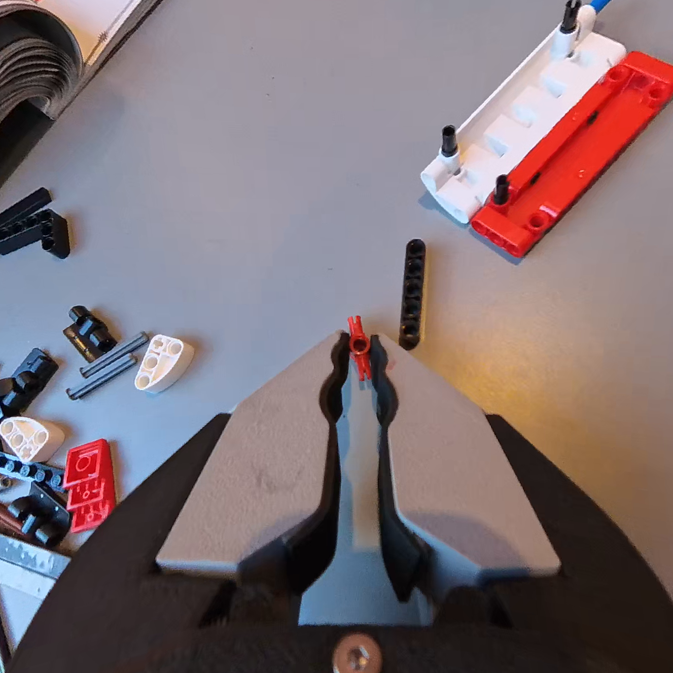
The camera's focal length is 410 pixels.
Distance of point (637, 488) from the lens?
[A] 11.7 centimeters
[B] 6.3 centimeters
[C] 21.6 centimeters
A
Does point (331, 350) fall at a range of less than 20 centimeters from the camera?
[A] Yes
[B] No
A
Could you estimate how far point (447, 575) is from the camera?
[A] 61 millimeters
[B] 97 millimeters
A
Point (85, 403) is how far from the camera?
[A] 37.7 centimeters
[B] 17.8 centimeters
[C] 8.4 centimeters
B
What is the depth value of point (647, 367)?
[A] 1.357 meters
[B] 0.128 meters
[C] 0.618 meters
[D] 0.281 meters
B
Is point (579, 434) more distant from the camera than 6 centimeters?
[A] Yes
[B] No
A
